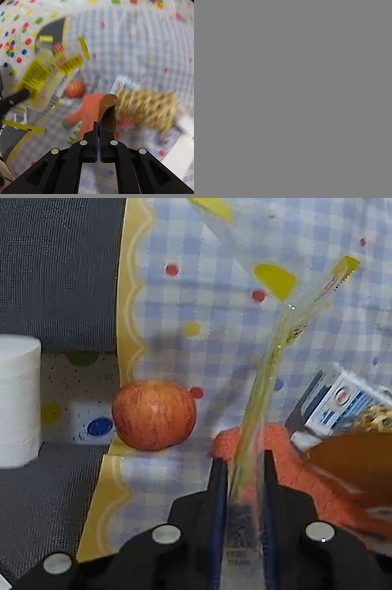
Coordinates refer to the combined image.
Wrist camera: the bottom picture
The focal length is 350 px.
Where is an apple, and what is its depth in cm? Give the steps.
Pixel: (154, 414)
Edge pixels: (111, 411), (196, 420)
Span in the image = √((196 − 111)² + (420 − 411)²) = 85 px
Physical span ≈ 8.1 cm
Depth = focal length × physical span / span in the image = 350 × 8.1 / 85 = 33.4 cm
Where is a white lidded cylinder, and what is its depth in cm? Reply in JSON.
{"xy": [2, 400], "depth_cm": 23.9}
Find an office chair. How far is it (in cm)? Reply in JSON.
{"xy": [43, 217], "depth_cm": 25.5}
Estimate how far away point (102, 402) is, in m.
0.512
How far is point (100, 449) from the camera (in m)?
0.315
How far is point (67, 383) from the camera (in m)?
0.475
